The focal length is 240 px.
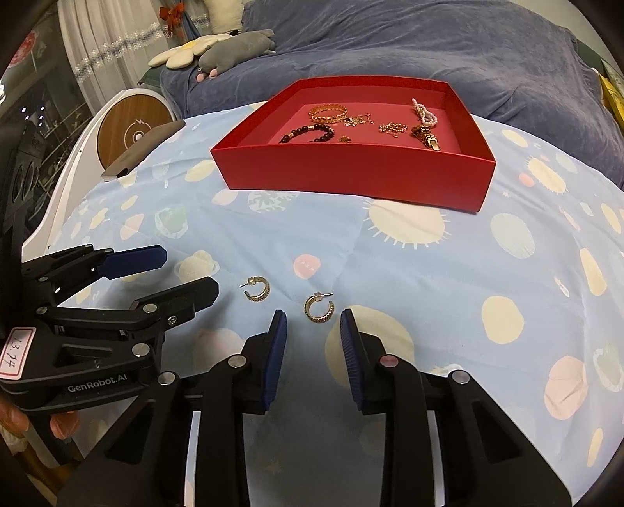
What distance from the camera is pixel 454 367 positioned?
10.4 cm

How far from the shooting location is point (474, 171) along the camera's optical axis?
0.132 meters

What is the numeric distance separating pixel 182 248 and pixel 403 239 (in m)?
0.185

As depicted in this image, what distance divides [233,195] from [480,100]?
0.763 m

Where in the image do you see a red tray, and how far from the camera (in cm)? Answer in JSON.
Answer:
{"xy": [351, 172], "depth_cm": 17.4}

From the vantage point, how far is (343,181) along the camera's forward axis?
0.185m

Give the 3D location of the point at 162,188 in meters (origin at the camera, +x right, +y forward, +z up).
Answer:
(-0.206, 0.276, 0.089)

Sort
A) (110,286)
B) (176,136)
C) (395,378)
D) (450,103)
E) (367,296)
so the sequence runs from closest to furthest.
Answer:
(395,378) < (367,296) < (110,286) < (450,103) < (176,136)

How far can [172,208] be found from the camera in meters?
0.238

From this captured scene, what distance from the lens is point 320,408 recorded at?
0.106 meters

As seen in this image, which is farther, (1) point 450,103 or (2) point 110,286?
(1) point 450,103

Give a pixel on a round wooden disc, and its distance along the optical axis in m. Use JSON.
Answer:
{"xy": [133, 129], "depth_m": 0.777}

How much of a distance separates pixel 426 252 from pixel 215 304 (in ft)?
0.492

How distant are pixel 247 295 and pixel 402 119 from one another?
0.948 ft

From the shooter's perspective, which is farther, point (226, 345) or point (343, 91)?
point (343, 91)

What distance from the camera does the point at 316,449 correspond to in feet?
0.302

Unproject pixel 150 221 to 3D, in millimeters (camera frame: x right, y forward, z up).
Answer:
(-190, 234, 37)

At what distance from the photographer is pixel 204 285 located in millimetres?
122

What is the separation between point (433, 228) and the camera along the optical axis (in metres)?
0.162
